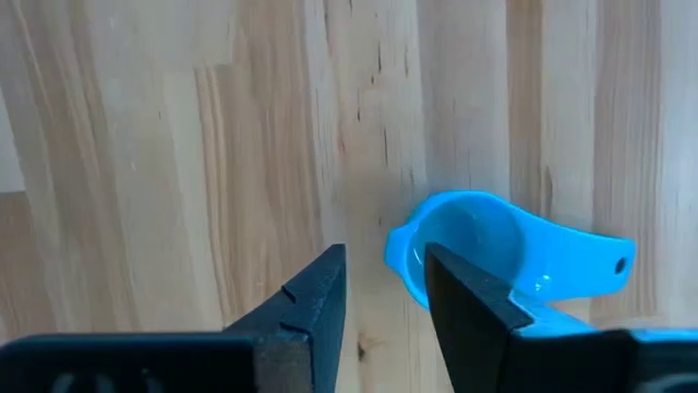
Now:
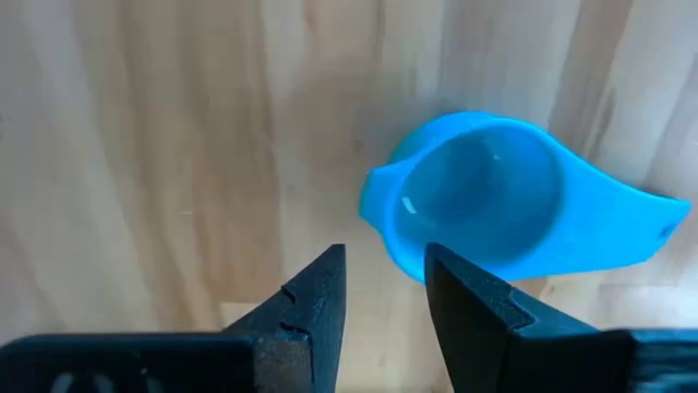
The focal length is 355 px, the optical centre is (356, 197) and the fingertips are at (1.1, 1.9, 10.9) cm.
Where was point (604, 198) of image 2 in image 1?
[558, 241]
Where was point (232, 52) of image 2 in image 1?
[293, 168]
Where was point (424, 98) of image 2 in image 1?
[420, 187]
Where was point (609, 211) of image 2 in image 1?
[562, 249]
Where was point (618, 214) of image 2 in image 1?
[572, 252]
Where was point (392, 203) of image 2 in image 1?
[406, 252]
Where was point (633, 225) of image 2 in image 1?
[588, 260]
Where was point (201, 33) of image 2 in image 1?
[273, 159]
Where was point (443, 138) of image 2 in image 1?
[431, 206]
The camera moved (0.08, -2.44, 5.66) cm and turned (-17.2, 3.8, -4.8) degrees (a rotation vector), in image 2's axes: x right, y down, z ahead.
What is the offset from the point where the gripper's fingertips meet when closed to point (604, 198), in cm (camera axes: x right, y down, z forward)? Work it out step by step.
Same point in image 1: (558, 241)
Lens distortion: small
Without the rotation = (558, 241) rotated by (17.2, -3.8, 4.8) degrees = (528, 149)
Shift in x = 528 − 604 = -76 px
Pixels from centre = 528 − 356 = 172 px
Depth = (focal length × move right − pixels from centre × move ahead) / shift = (355 × 0.08 − 172 × 5.66) / (-76) = (28.4 − 973.52) / (-76) = -945.12 / (-76) = 12.4 cm
Right of the camera = (x − centre x) × depth / focal length = (604 − 356) × 12.4 / 355 = 8.7 cm
Down from the camera = (y − centre y) × depth / focal length = (198 − 197) × 12.4 / 355 = 0.0 cm
From the fingertips = (right, down, depth) − fingertips = (8.7, 0.0, 12.4) − (1.1, 1.9, 10.9) = (7.6, -1.9, 1.5) cm
Between the fingers? no
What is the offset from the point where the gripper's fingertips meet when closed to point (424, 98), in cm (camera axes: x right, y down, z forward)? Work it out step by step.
Same point in image 1: (420, 187)
Lens distortion: small
Without the rotation = (420, 187) rotated by (17.2, -3.8, 4.8) degrees = (404, 82)
Shift in x = 404 − 424 = -20 px
Pixels from centre = 404 − 356 = 48 px
Depth = (focal length × move right − pixels from centre × move ahead) / shift = (355 × 0.08 − 48 × 5.66) / (-20) = (28.4 − 271.68) / (-20) = -243.28 / (-20) = 12.2 cm
Right of the camera = (x − centre x) × depth / focal length = (424 − 356) × 12.2 / 355 = 2.3 cm
Down from the camera = (y − centre y) × depth / focal length = (98 − 197) × 12.2 / 355 = -3.4 cm
From the fingertips = (right, down, depth) − fingertips = (2.3, -3.4, 12.2) − (1.1, 1.9, 10.9) = (1.2, -5.3, 1.3) cm
Between the fingers? no
